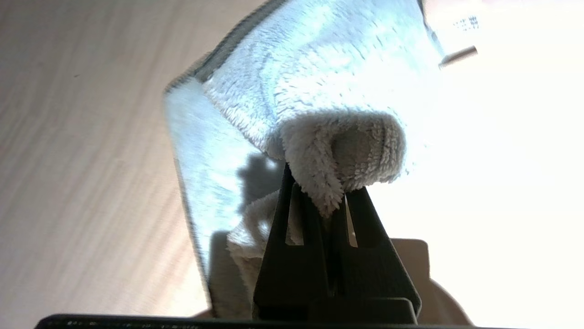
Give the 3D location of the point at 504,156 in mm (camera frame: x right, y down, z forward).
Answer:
(113, -7, 158)

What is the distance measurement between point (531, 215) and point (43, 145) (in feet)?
1.007

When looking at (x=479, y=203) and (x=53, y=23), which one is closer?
(x=479, y=203)

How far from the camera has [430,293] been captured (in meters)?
0.155

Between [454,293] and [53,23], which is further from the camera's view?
[53,23]

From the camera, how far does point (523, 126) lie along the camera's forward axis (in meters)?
0.158

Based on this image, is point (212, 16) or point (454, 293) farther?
point (212, 16)

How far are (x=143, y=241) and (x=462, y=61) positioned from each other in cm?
21.9

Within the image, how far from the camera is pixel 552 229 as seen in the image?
0.494 feet

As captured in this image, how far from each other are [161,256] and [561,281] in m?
0.218

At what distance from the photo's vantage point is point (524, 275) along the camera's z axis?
150mm

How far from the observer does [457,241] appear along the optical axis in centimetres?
15.7

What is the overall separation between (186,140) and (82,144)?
0.080 metres

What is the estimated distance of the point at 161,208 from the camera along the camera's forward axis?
0.187 m

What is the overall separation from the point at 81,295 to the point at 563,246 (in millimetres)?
278

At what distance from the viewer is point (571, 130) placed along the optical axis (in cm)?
15.5

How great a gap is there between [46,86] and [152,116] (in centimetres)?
9.1

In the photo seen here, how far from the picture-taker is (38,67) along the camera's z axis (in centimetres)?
21.6

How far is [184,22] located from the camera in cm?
20.0

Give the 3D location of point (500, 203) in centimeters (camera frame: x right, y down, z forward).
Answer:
(10.9, 1.8, 15.6)

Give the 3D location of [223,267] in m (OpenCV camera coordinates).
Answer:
(-0.041, 0.058, 0.173)
